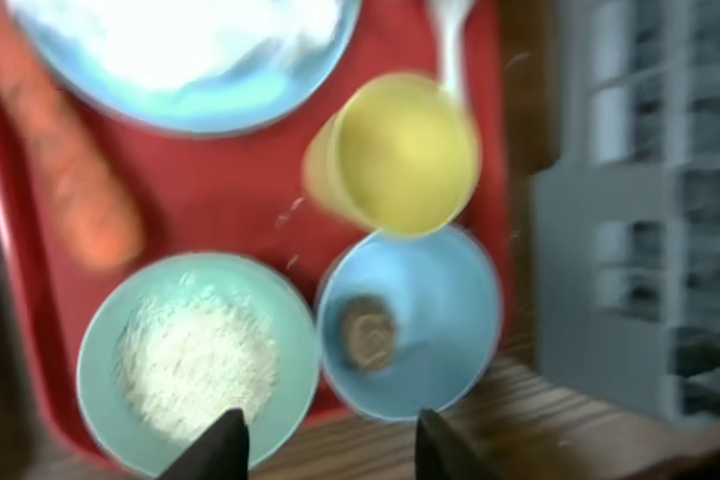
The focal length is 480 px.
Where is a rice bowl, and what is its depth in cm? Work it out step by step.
Pixel: (104, 396)
Edge pixels: (76, 374), (318, 352)
Apparent size = √((318 - 76)² + (374 - 352)²) = 243 px
Actual size ≈ 12.1 cm
Distance = focal length × actual size / apparent size = 480 × 12.1 / 243 = 23.9 cm
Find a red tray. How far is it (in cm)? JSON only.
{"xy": [231, 203], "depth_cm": 28.3}
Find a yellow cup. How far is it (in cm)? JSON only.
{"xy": [396, 151], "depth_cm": 27.4}
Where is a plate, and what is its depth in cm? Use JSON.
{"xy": [209, 117], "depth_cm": 26.1}
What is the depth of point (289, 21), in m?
0.248
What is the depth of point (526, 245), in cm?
35.8
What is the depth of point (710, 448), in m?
0.454
